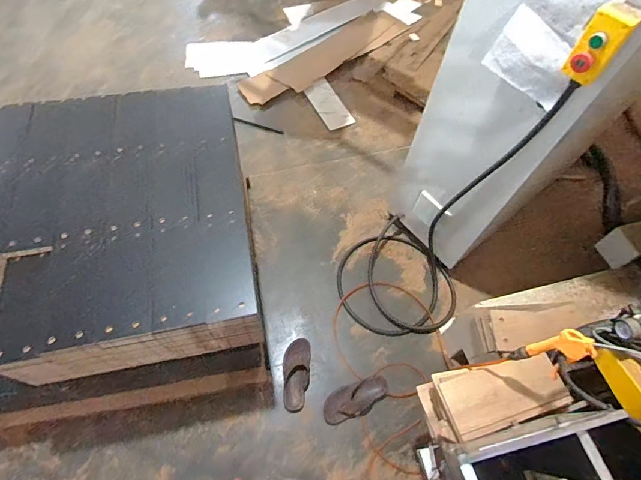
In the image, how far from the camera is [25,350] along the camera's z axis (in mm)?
911

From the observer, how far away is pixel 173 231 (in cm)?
106.8

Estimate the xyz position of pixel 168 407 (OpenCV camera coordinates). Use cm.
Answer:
(-54.6, 60.0, 135.1)

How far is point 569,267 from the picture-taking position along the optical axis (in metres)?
1.760

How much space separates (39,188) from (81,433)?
2.731 feet

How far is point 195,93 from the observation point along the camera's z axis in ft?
4.361

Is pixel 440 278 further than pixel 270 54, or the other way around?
pixel 270 54

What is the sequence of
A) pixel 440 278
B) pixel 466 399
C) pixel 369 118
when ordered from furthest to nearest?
pixel 369 118 > pixel 440 278 > pixel 466 399

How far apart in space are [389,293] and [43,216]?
1252 mm

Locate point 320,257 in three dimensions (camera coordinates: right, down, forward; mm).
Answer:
(1, 80, 1709)

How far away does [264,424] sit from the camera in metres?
1.364

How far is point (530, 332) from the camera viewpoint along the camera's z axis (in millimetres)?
1100

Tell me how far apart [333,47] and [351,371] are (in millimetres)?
1835

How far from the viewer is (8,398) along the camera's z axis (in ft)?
4.113

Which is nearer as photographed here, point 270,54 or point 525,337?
point 525,337

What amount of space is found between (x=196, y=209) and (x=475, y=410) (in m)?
0.905

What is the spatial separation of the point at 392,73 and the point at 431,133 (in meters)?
0.956

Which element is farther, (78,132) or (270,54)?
(270,54)

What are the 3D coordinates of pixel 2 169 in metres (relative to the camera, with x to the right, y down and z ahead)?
(-0.959, -0.212, 1.134)

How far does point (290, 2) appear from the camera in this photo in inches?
98.58

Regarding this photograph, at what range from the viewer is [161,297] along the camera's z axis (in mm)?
959

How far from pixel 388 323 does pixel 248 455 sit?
0.716 metres

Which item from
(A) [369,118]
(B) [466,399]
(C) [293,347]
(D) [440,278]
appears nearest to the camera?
(B) [466,399]
